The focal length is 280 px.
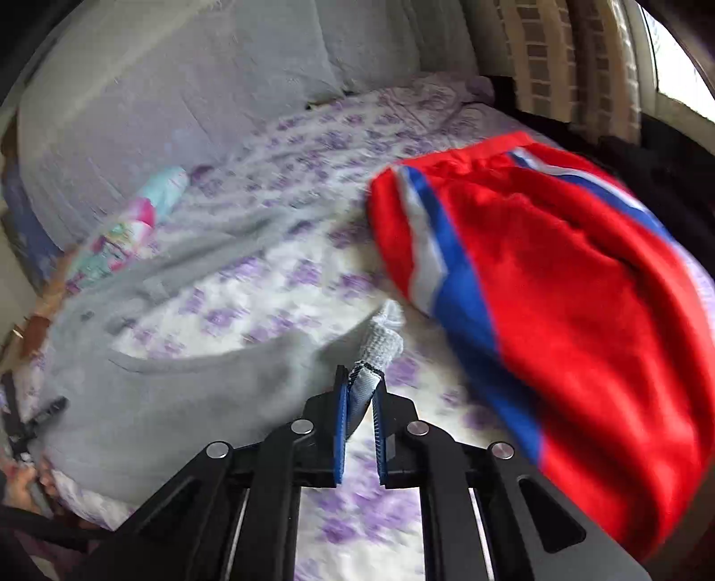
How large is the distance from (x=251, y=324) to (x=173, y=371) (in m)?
0.097

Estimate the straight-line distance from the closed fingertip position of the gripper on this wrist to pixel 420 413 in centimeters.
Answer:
5.0

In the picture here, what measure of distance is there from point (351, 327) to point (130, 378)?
0.855 feet

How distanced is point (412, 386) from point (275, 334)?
12.2 cm

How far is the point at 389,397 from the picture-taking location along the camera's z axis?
0.095 m

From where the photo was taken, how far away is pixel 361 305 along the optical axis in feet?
0.722

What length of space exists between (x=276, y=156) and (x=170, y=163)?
48.1 cm

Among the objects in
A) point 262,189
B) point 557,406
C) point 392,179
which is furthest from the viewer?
point 262,189

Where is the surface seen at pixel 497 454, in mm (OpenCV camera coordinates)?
(38, 41, 61)

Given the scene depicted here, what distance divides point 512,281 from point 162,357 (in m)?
0.324

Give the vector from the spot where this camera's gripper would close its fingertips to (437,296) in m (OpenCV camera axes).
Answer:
(0.046, -0.042, 0.035)

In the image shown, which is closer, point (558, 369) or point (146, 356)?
point (558, 369)

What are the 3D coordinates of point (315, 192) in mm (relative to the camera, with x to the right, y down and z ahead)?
(-71, -181, 414)

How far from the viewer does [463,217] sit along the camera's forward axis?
183mm

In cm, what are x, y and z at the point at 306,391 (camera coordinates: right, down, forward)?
(-3.5, 5.7, 17.5)

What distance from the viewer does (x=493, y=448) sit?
0.063 m

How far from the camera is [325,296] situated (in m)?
0.240

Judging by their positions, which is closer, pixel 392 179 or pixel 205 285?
pixel 392 179

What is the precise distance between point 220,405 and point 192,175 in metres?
0.907

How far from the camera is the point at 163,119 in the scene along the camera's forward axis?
22.70 inches

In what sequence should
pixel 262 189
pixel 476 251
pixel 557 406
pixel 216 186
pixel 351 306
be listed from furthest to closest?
pixel 216 186 > pixel 262 189 > pixel 351 306 > pixel 476 251 > pixel 557 406

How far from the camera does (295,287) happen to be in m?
0.262

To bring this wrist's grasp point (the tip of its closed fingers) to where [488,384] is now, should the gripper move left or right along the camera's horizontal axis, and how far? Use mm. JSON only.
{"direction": "right", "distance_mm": 70}

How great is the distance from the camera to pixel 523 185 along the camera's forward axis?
180 millimetres

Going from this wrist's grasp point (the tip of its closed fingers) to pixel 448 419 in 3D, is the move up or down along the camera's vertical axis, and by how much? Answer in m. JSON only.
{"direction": "down", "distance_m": 0.030}

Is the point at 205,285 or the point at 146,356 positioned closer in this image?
the point at 146,356

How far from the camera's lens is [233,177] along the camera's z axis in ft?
2.056
